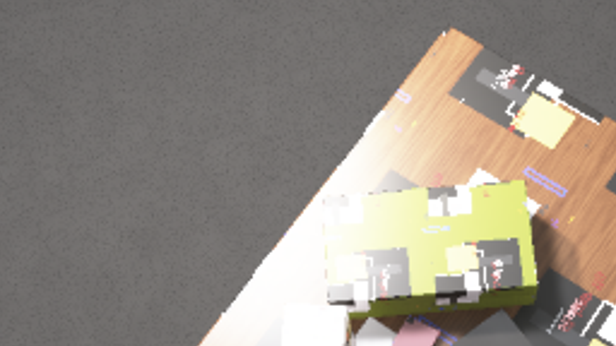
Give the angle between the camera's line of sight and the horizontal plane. 65°
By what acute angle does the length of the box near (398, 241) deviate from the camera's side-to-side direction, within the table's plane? 2°
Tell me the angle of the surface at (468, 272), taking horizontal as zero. 0°
